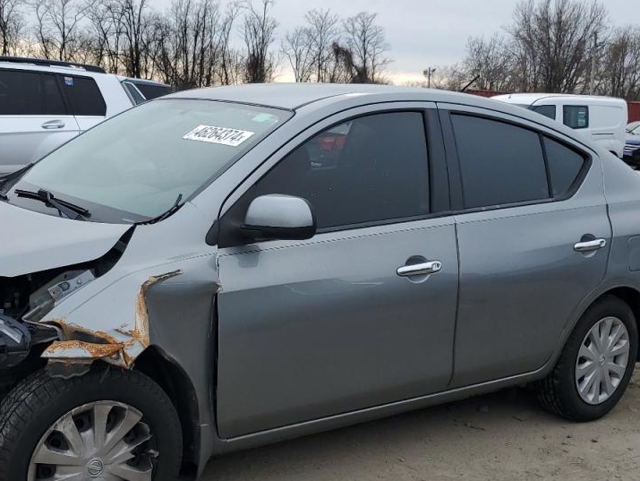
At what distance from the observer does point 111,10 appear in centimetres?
4408

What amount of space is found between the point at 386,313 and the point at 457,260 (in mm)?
476

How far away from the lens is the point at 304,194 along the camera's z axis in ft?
12.4

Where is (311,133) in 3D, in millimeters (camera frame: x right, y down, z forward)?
(-38, -445, 3843)

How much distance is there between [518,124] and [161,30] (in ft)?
139

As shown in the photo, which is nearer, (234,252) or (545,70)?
(234,252)

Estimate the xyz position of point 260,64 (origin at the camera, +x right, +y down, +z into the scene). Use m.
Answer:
(-3.02, -8.73, 45.48)

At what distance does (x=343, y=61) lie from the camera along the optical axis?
149 ft

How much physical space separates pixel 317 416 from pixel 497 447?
4.07ft

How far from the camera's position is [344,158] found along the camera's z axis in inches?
156

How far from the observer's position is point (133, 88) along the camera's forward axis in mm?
10345

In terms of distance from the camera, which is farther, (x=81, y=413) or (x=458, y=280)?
(x=458, y=280)

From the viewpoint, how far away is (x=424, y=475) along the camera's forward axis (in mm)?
4226

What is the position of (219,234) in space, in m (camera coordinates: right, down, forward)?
(-0.39, -0.02, 3.46)

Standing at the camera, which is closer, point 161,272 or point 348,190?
point 161,272

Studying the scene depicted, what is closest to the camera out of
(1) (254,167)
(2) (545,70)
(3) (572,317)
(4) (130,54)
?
(1) (254,167)

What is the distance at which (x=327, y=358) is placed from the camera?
3745 mm

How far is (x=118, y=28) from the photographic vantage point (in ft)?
146

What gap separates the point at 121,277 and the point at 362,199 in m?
1.21

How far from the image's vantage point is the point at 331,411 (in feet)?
12.7

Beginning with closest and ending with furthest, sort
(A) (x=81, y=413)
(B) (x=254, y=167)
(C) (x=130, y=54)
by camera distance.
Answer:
(A) (x=81, y=413)
(B) (x=254, y=167)
(C) (x=130, y=54)

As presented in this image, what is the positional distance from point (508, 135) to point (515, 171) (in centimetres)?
18

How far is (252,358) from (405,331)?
80cm
